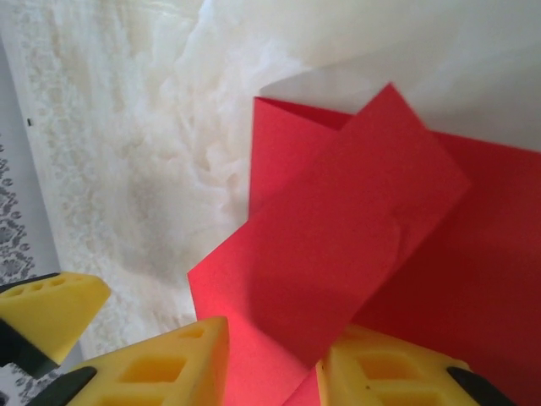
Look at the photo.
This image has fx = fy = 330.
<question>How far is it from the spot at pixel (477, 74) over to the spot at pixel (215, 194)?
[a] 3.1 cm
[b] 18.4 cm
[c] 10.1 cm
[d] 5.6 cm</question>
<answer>c</answer>
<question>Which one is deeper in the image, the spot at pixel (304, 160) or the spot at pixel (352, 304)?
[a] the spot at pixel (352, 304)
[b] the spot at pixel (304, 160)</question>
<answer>b</answer>
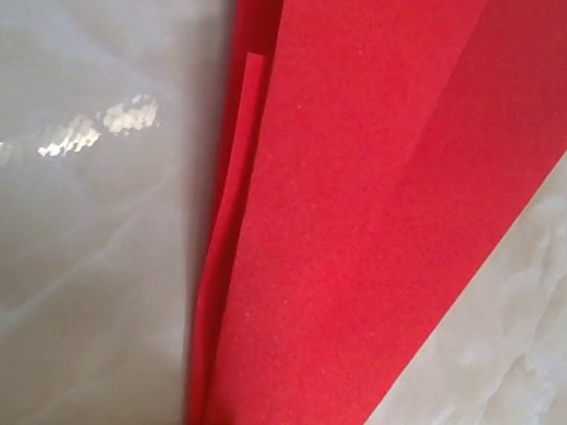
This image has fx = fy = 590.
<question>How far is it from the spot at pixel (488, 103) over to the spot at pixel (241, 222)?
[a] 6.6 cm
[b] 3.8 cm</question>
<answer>a</answer>
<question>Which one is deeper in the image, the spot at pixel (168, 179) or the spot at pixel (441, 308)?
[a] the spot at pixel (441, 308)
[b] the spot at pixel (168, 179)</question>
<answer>a</answer>
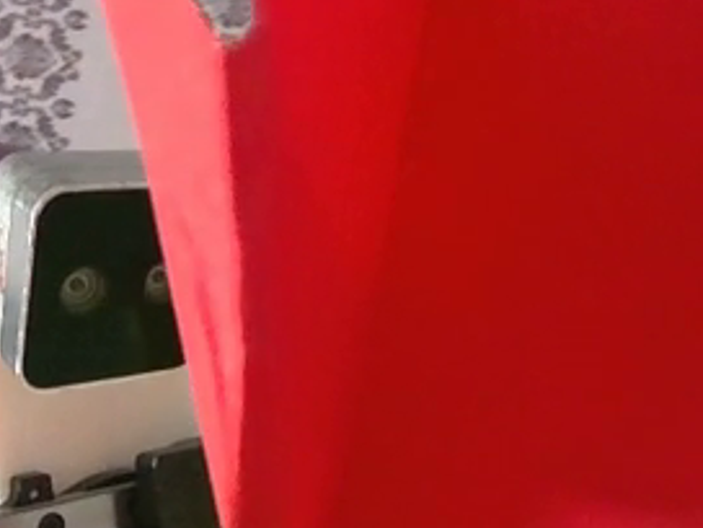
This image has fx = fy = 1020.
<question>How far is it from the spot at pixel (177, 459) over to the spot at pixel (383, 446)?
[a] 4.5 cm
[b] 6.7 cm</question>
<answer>b</answer>
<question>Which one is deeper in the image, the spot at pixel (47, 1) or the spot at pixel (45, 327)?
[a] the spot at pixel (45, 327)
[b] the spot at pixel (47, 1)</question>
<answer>b</answer>
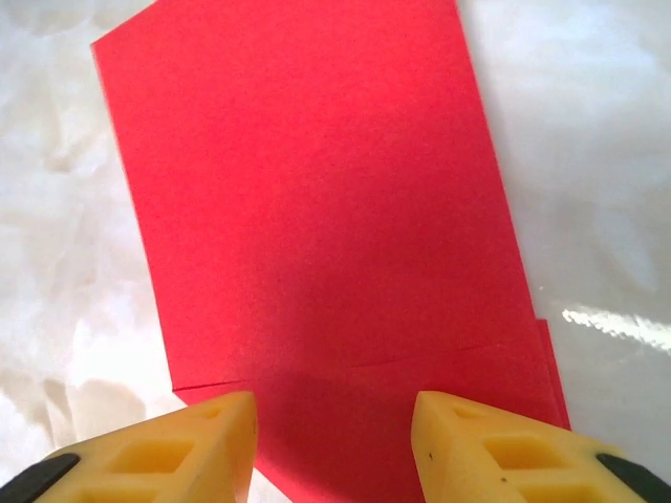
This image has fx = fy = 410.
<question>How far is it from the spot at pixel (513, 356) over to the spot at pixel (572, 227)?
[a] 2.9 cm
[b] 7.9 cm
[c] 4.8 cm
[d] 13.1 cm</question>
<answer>a</answer>
